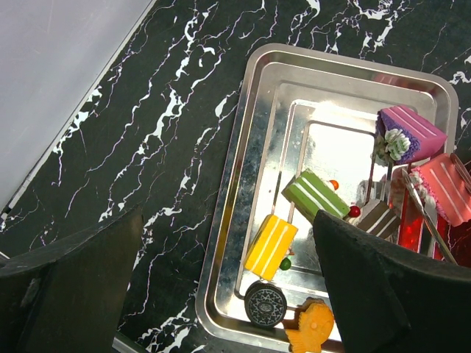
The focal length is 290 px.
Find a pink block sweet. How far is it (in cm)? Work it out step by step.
Pixel: (442, 180)
Edges: (427, 162), (463, 222)
Span in pixels = sqrt((463 - 427)^2 + (222 - 162)^2) = 70 px
Real span ≈ 7.0 cm
Depth = focal length * real span / span in pixels = 290 * 7.0 / 70 = 29.0 cm
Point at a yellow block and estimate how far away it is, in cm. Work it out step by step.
Pixel: (268, 248)
Edges: (255, 273), (283, 220)
Span in pixels = sqrt((283 - 255)^2 + (273 - 220)^2) = 60 px
Real span ≈ 6.3 cm
Depth = focal length * real span / span in pixels = 290 * 6.3 / 60 = 30.4 cm
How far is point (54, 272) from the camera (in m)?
0.076
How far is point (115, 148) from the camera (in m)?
0.346
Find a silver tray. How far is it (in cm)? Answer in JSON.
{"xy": [310, 104], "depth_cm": 35.2}
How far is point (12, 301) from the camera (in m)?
0.062
